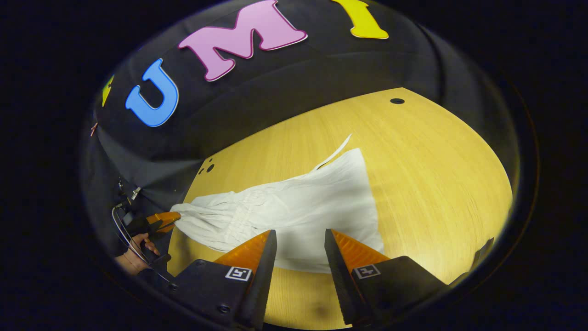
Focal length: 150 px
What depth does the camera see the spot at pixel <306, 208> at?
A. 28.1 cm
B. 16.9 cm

A

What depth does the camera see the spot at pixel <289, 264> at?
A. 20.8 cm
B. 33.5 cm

A

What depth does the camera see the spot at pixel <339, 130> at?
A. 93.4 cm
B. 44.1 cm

B

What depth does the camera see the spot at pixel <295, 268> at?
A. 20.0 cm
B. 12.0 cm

A

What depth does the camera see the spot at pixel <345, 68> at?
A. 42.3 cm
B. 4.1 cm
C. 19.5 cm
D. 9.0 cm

A

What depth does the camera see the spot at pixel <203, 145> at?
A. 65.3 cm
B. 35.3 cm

A

